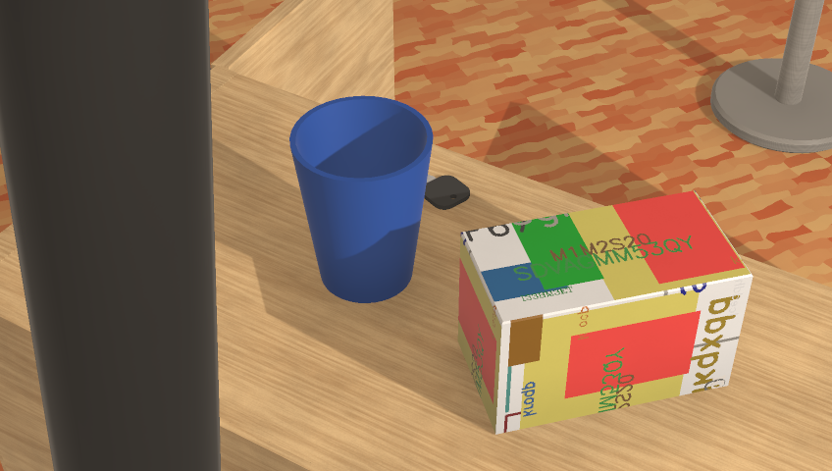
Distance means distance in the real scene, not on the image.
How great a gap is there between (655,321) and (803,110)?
0.64m

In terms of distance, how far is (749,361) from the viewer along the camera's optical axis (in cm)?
64.5

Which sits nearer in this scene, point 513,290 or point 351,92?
point 513,290

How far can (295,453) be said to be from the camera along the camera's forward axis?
0.60 m

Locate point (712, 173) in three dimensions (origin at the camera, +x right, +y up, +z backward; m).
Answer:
(0.255, 0.054, -1.113)

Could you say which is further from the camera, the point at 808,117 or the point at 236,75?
the point at 808,117

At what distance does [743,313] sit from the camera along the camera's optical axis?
59.9 centimetres

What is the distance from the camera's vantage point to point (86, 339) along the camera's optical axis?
33.4 centimetres

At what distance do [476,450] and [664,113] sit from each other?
0.65 m

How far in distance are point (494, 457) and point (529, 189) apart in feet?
0.65

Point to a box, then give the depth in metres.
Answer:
(598, 309), 0.571 metres

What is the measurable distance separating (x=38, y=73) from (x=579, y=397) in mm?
381

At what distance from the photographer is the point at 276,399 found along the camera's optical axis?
2.057 feet

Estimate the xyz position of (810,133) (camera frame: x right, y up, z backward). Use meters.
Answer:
(0.346, 0.089, -1.132)

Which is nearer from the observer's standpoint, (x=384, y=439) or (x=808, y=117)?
(x=384, y=439)

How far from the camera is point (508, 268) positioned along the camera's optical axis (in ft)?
1.93

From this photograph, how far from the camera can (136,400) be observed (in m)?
0.35

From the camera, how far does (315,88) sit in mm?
963
